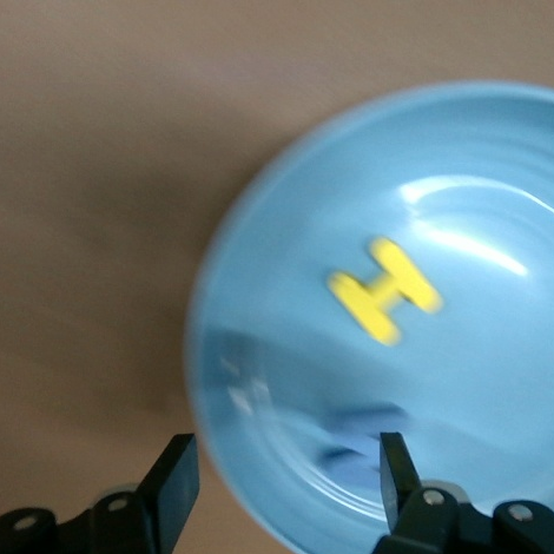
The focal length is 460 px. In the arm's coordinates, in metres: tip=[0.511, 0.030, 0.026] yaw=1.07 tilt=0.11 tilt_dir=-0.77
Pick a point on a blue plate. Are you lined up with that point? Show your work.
Blue plate: at (540, 386)
Spot straight below the gripper: (293, 417)
Error right in the image ≈ 0.101 m
Error up in the image ≈ 0.013 m
Image right, in the arm's axes = (cos(yaw), sin(yaw)) = (cos(1.07), sin(1.07)) = (0.480, 0.877)
Image up, in the arm's axes = (-sin(yaw), cos(yaw)) = (-0.877, 0.480)
Move = error right × image right + error up × image up = 0.101 × (0.480, 0.877) + 0.013 × (-0.877, 0.480) = (0.037, 0.095) m
New position = tip + move = (0.511, 0.030) + (0.037, 0.095) = (0.548, 0.125) m
Length of the move = √(0.037² + 0.095²) = 0.102 m
Lined up (within 0.02 m)? 0.102 ≥ 0.02, so no
